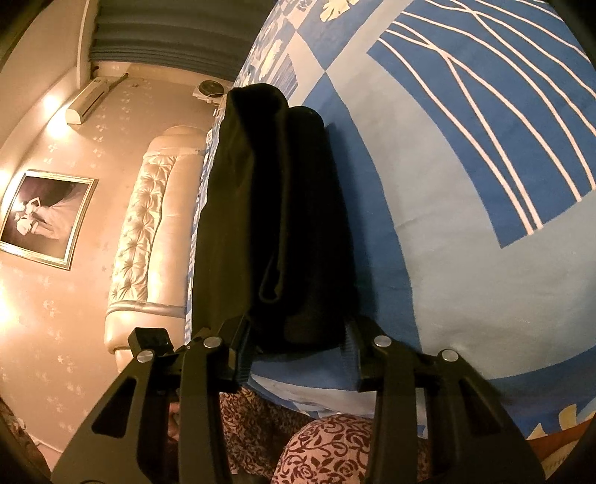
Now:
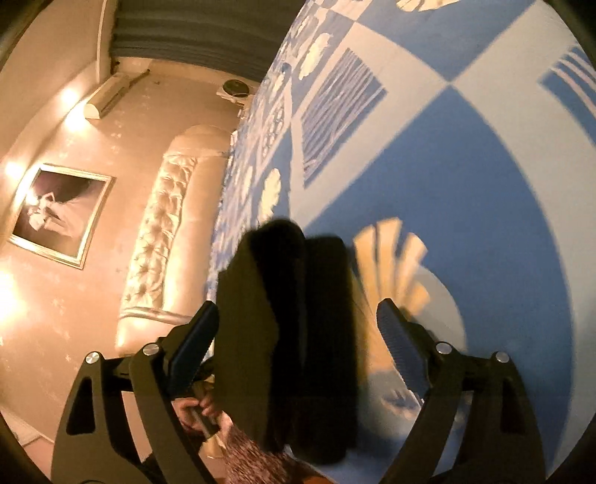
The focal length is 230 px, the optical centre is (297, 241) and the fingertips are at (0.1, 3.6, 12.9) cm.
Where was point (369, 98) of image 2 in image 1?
[289, 90]
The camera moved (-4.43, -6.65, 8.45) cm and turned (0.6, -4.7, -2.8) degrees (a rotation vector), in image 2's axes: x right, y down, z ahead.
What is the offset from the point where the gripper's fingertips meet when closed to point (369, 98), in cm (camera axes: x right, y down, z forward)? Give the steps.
Match in image 1: (289, 90)
Lens distortion: too large to triangulate
Depth ≈ 17.3 cm
Right of the camera ≈ 6.5 cm
Down from the camera ≈ -13.0 cm
Offset = (right, down, depth) - fingertips = (6.5, -13.0, 17.3) - (0.1, 3.6, 12.9) = (6.4, -16.6, 4.4) cm
Between the fingers? no
